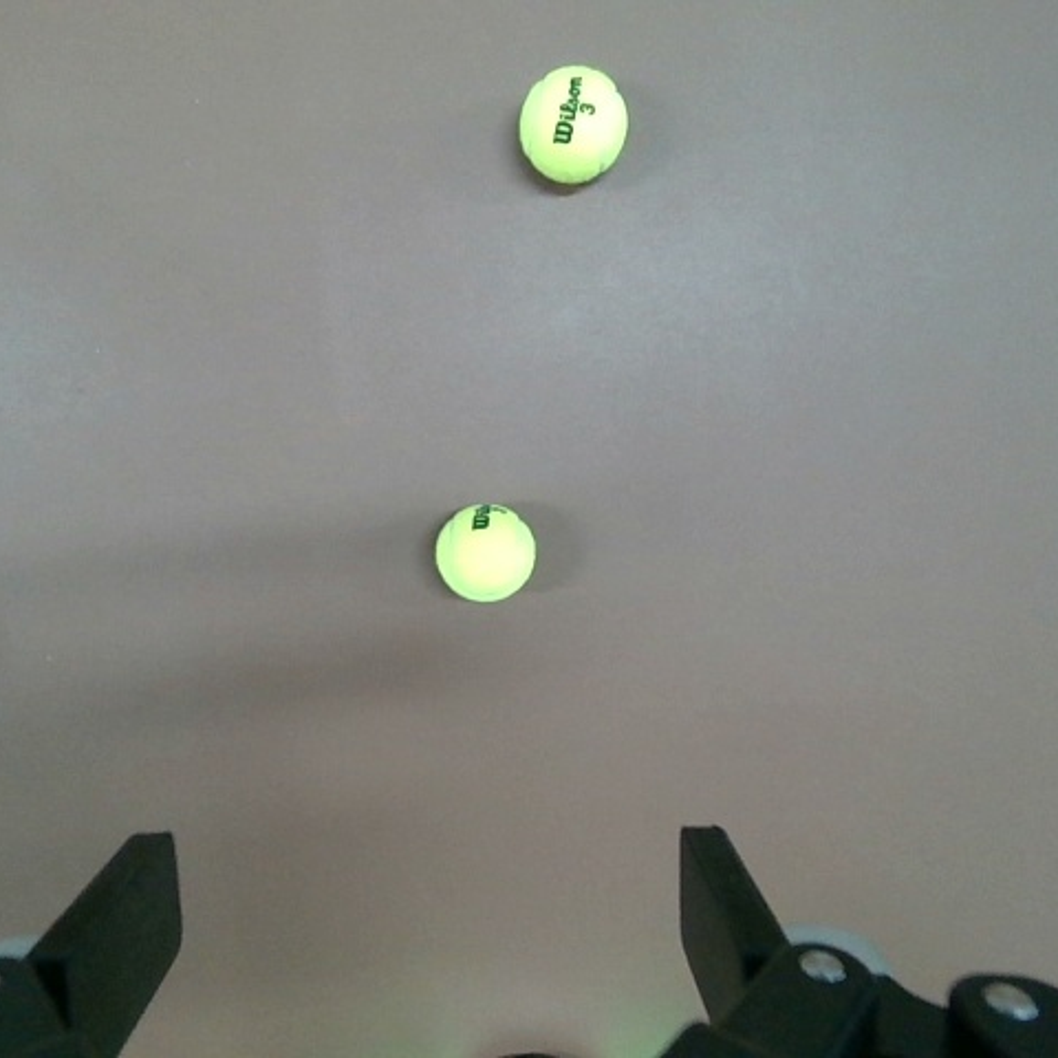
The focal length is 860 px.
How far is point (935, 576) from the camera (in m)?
0.62
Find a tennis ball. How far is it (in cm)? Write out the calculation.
Position in the image: (576, 111)
Endpoints: (533, 165), (614, 84)
Size in the image = sqrt((614 - 533)^2 + (165 - 84)^2) = 115 px
Actual size: about 6.7 cm
Distance = focal length * actual size / size in the image = 860 * 6.7 / 115 = 50.1 cm
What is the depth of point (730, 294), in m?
0.59
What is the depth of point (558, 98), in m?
0.52
